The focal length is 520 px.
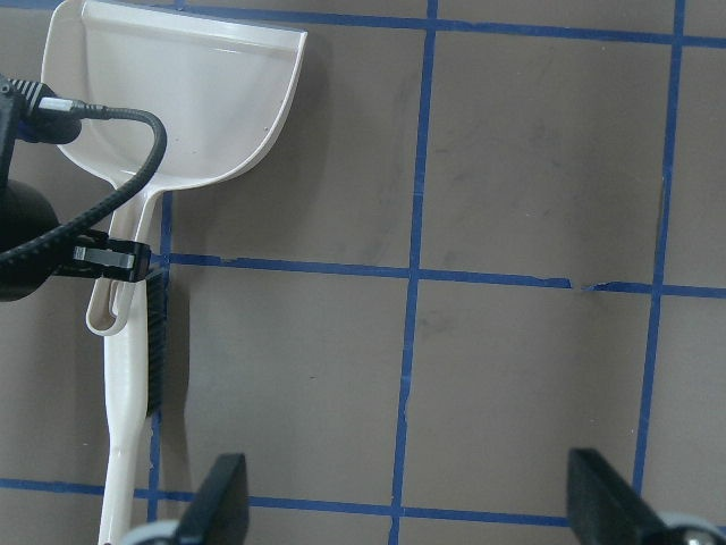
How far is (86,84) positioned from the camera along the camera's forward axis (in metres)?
0.51

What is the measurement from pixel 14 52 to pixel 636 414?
0.70 m

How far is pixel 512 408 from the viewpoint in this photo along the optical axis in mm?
517

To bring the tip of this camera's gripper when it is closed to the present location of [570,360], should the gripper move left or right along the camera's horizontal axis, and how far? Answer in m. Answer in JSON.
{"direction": "right", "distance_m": 0.185}

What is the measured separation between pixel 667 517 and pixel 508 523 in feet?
0.52

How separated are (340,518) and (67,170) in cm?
43.6

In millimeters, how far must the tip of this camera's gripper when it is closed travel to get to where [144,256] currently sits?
258

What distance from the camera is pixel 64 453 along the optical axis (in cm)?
52.6

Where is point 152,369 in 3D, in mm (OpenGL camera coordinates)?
(-209, -97, -504)

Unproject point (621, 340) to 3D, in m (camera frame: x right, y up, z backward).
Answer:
(0.245, -0.069, -0.512)

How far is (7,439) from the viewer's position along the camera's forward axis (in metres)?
0.53

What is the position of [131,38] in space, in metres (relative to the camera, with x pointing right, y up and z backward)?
(-0.228, 0.221, -0.500)

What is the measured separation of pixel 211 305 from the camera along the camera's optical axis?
1.691 ft

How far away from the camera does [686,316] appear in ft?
1.67

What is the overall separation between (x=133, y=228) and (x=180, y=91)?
0.14 metres

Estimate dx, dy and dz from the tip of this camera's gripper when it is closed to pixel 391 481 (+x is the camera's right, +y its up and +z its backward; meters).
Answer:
(0.011, -0.152, -0.363)

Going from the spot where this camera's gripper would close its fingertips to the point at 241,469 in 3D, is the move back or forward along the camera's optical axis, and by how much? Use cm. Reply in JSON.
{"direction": "back", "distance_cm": 2.2}

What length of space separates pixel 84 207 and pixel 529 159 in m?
0.43

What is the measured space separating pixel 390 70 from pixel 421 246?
17.1 centimetres

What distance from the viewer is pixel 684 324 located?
51.0 cm

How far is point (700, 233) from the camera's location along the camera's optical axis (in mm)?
505

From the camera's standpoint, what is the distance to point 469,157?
1.655 feet
